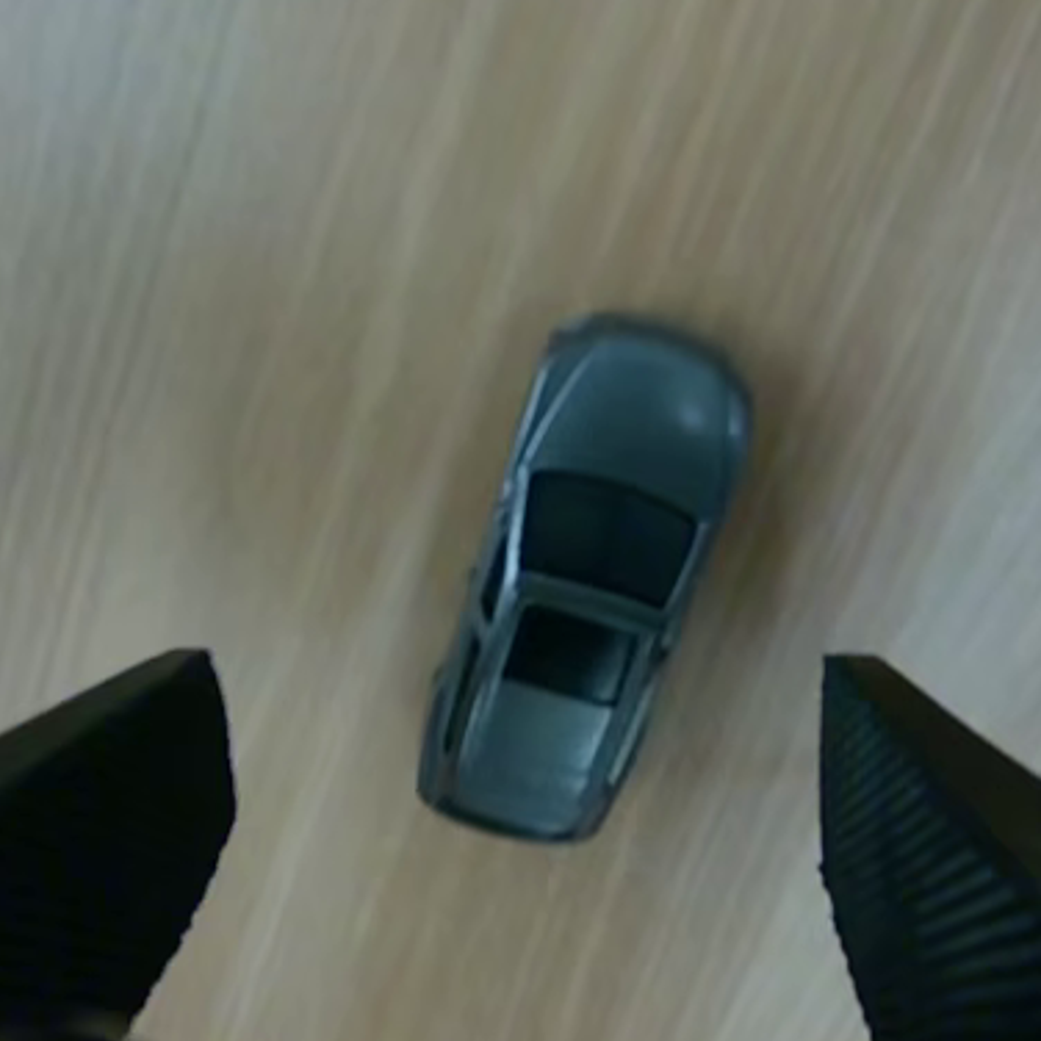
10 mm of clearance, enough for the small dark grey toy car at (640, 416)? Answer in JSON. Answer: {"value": false}
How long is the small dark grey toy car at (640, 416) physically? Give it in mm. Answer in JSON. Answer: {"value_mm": 64}
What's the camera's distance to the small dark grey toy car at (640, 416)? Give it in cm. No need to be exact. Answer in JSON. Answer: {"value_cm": 12}
